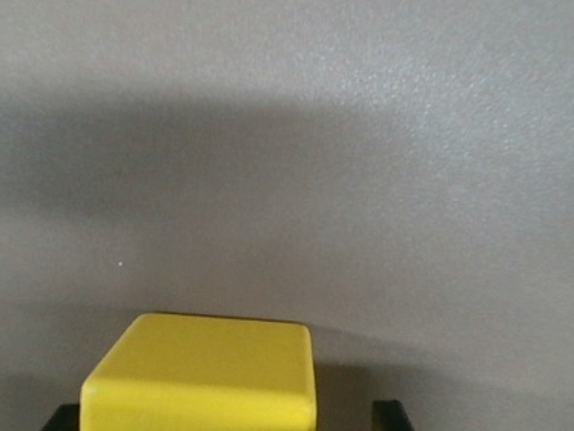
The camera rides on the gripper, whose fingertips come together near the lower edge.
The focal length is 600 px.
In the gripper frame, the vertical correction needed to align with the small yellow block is 1 inch up.
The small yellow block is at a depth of 5 inches.
